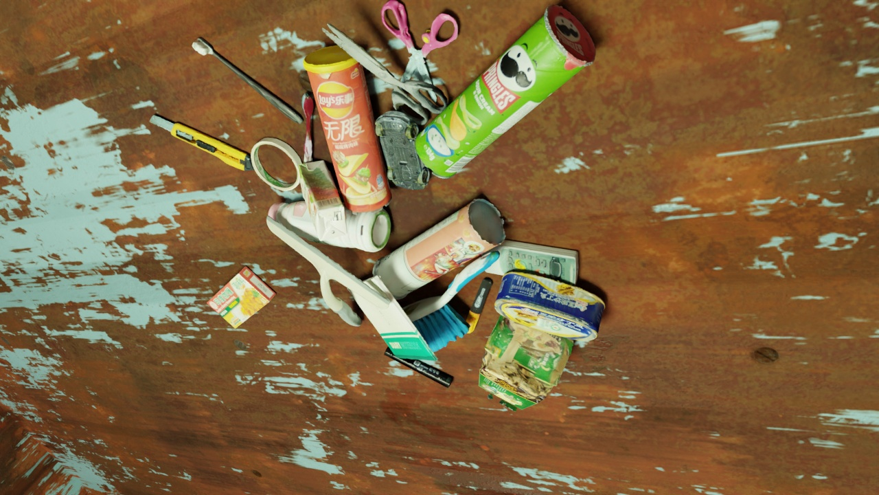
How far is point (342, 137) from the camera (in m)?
0.788
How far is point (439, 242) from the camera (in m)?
0.864
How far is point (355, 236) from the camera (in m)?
0.921
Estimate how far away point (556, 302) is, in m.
0.855
